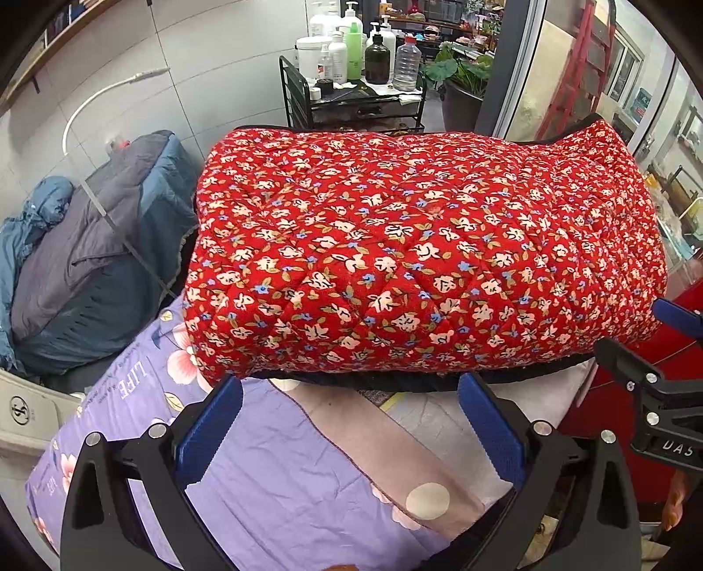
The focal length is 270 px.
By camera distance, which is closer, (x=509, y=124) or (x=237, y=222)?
(x=237, y=222)

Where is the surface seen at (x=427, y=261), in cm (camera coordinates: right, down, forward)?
(4.5, -2.0, 15.2)

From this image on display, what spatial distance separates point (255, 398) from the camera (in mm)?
409

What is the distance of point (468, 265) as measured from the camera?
0.15 m

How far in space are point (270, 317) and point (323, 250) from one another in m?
0.05

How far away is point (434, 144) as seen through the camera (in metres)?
0.22

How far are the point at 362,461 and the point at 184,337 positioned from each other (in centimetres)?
40.1

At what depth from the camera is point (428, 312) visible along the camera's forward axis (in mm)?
152

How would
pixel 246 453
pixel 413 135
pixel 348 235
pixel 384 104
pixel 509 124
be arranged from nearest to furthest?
pixel 348 235
pixel 413 135
pixel 246 453
pixel 384 104
pixel 509 124

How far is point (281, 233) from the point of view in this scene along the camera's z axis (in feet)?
0.57

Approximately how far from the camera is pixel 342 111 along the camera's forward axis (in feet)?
2.04

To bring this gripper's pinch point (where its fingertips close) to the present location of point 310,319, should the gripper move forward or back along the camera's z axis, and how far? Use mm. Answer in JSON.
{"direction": "forward", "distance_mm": 28}

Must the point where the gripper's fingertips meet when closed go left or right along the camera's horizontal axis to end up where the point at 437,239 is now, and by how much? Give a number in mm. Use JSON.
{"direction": "right", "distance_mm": 53}

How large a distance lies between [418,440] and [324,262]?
1.136 feet

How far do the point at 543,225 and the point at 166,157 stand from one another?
3.556 ft

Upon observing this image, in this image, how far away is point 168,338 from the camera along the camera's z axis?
0.46m

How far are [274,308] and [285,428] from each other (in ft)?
1.03

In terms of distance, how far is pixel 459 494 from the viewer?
31.8cm

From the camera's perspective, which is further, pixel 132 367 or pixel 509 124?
pixel 509 124

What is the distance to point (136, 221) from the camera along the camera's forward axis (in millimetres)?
599

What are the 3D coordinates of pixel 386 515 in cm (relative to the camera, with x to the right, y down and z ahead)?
(5.7, 34.9, 31.7)

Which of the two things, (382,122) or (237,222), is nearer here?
(237,222)

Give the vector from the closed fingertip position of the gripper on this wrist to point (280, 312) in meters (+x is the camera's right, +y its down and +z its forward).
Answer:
(-0.042, -0.024, 0.028)

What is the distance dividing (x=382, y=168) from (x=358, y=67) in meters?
0.73

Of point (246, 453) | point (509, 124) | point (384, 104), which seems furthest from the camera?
point (509, 124)

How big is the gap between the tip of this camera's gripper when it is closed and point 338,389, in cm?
30.3

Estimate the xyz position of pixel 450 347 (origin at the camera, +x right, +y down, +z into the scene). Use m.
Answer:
(0.064, 0.034, 0.162)
